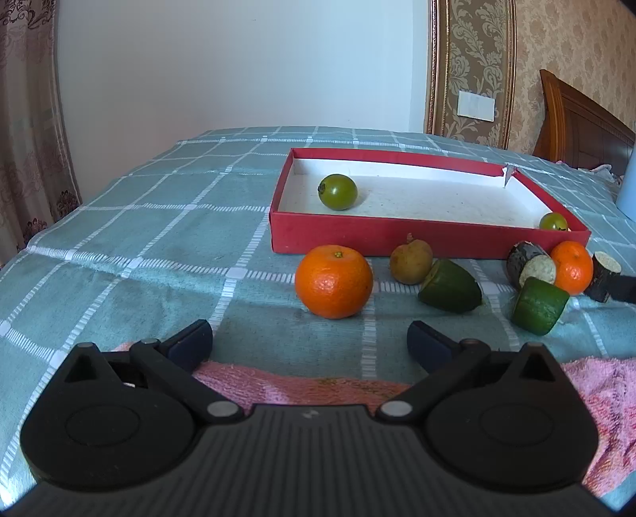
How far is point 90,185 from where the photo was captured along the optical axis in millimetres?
822

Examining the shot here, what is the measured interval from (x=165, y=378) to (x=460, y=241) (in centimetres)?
20.7

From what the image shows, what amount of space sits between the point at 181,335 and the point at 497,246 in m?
0.23

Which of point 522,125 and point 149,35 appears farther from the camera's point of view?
point 522,125

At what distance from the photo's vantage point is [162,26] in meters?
0.62

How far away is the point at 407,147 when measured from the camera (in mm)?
531

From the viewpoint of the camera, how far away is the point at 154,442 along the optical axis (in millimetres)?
44

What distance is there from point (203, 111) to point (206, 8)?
1.137 feet

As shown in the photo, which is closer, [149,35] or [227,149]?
[227,149]

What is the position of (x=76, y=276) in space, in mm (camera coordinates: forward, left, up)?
(193, 198, -20)

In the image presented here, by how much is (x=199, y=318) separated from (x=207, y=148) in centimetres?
44.1

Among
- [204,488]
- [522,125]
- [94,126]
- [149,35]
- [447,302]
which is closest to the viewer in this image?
[204,488]

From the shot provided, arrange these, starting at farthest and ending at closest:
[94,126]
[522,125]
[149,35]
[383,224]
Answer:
[522,125] → [94,126] → [149,35] → [383,224]

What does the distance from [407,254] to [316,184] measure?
0.597 ft

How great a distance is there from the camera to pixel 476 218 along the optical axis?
0.28 meters

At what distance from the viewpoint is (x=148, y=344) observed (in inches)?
3.64

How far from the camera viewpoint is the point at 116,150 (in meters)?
0.79

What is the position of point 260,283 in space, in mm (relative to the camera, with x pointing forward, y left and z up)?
(194, 33, -20)

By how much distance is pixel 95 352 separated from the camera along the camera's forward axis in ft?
0.25

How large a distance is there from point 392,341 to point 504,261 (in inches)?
5.57

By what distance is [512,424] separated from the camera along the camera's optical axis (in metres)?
0.04

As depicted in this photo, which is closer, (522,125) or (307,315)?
(307,315)

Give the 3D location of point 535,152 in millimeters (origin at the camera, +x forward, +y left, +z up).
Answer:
(985, -1005, 447)
